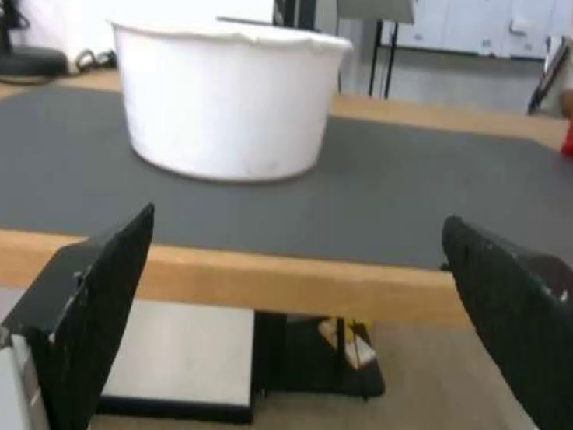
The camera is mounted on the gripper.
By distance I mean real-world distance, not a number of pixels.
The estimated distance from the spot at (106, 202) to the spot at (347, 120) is 41.4 centimeters.
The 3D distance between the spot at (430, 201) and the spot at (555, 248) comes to 9.8 centimeters.
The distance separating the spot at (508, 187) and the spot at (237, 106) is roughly 30.4 centimeters.
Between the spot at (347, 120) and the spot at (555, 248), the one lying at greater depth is the spot at (347, 120).
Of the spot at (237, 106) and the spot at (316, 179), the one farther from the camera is the spot at (316, 179).
